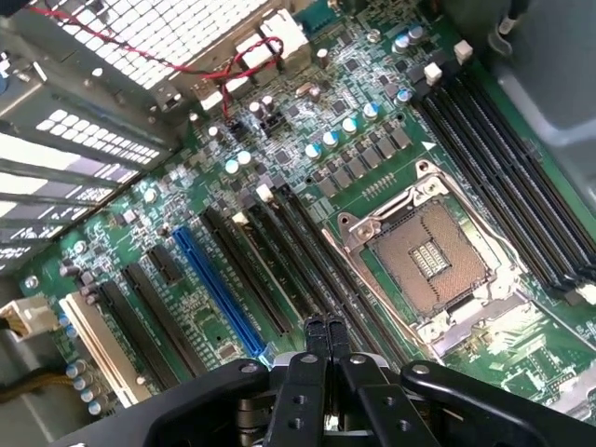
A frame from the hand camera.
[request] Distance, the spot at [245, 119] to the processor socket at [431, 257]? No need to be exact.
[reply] Roughly 6 inches.
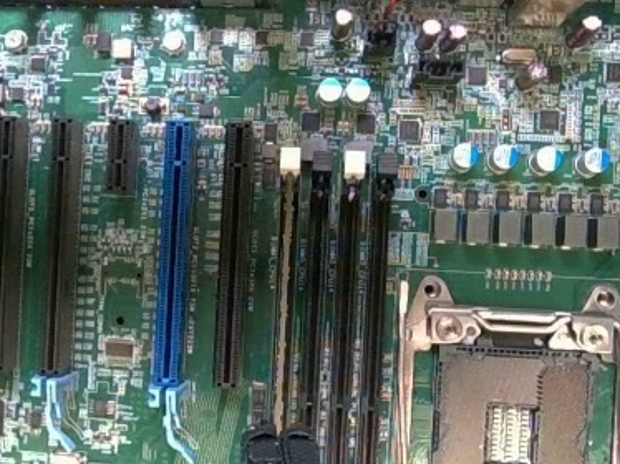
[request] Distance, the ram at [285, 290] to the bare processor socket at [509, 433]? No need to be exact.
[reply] Roughly 3 inches.
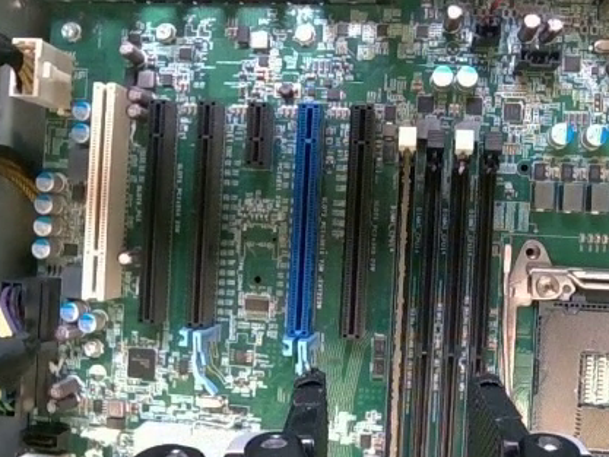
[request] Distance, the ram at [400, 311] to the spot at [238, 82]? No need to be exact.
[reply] Roughly 4 inches.
